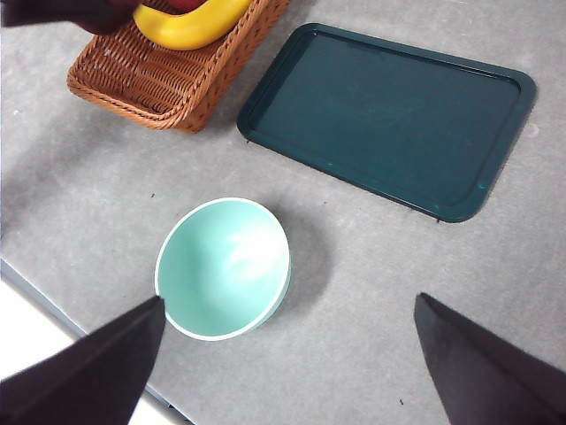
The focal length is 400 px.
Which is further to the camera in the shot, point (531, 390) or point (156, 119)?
point (156, 119)

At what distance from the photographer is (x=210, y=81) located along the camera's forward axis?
0.410m

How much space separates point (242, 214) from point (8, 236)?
319mm

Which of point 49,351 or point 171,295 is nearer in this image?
point 171,295

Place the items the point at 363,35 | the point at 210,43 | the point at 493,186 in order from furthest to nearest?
the point at 210,43 > the point at 363,35 > the point at 493,186

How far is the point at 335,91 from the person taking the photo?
0.428 metres

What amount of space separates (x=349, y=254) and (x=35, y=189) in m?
0.404

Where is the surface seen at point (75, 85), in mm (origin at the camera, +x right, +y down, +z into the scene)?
(-247, -145, 461)

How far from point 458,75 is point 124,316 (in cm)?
39.0

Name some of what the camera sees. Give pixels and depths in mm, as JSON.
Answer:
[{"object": "teal bowl", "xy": [222, 266], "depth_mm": 390}, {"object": "dark green tray", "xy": [389, 119], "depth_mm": 397}, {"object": "basket", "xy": [167, 75], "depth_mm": 503}]

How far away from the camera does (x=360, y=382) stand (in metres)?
0.317

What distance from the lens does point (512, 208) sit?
0.335 meters

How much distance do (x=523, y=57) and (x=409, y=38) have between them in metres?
0.113

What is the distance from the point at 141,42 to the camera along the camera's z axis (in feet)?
1.703

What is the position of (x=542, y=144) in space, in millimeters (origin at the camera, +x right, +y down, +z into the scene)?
(220, -58, 349)

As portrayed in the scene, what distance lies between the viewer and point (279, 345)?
34.6cm

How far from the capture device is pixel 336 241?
367 mm

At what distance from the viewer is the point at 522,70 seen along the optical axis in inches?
15.01
